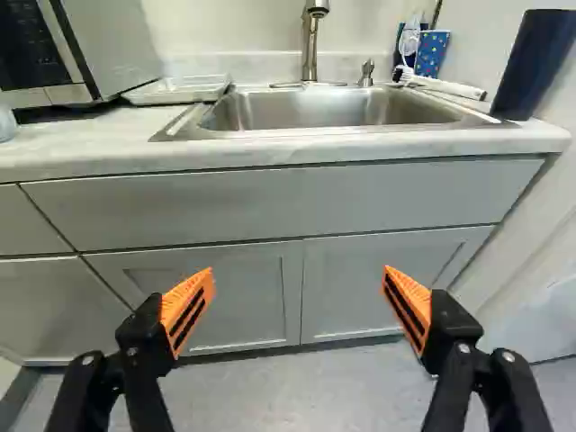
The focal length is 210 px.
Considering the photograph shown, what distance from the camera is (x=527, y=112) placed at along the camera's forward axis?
0.384 m

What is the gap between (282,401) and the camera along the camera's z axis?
29.23 inches

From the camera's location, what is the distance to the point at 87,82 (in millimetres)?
407

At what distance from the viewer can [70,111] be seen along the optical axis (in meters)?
0.487

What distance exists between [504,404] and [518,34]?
56.6 cm

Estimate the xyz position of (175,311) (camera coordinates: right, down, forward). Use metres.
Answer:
(-0.072, 0.052, 0.126)

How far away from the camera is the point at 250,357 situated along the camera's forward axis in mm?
849

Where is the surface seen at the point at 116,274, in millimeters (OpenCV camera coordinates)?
(-396, 109, 469)

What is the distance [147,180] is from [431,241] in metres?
0.607

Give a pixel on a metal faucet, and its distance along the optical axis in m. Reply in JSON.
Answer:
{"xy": [310, 46], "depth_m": 0.635}

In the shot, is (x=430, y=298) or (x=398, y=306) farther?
(x=398, y=306)

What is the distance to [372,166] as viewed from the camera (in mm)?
356

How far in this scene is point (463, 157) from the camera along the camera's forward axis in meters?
0.371

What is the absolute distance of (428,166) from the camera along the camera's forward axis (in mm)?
368

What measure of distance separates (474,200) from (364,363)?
0.721 meters

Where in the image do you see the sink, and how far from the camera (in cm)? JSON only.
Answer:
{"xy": [333, 107], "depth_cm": 71.4}

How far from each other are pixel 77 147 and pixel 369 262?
60.7 cm

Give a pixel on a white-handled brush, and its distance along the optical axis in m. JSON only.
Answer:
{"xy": [447, 87], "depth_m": 0.594}

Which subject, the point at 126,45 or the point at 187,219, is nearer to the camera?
the point at 187,219

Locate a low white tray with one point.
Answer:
(181, 90)

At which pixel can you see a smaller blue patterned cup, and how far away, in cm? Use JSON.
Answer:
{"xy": [432, 53], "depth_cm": 62.6}

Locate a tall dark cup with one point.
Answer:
(537, 66)
